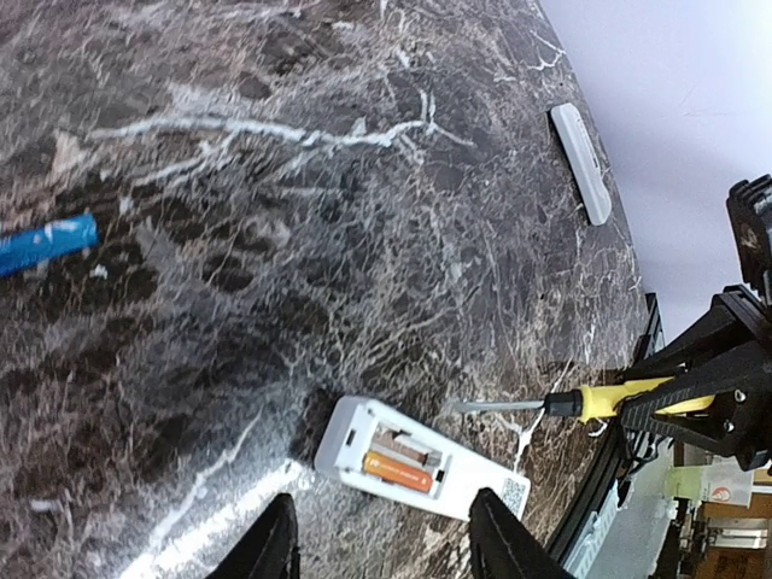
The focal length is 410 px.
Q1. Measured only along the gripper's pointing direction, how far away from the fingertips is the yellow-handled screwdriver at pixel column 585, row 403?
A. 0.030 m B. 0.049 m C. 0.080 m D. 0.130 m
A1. C

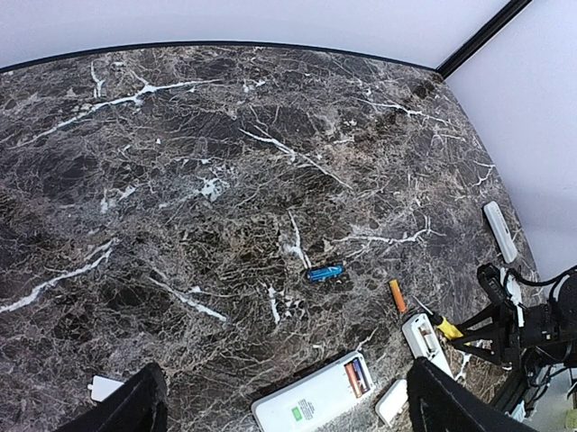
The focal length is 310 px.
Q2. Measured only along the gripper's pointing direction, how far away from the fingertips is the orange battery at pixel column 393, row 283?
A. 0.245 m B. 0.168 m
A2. A

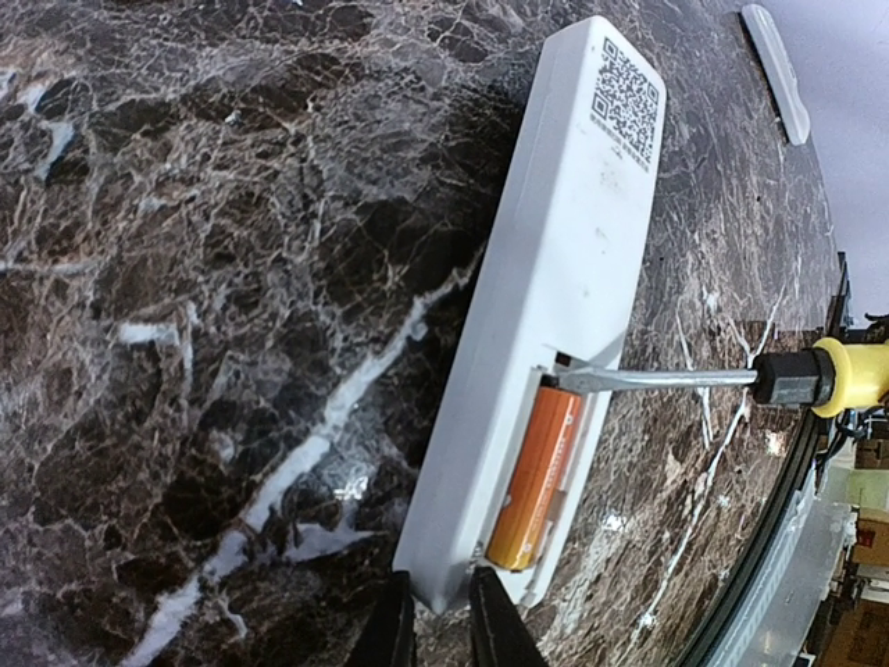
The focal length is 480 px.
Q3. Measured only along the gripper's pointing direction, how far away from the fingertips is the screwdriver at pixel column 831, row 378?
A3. 0.009 m

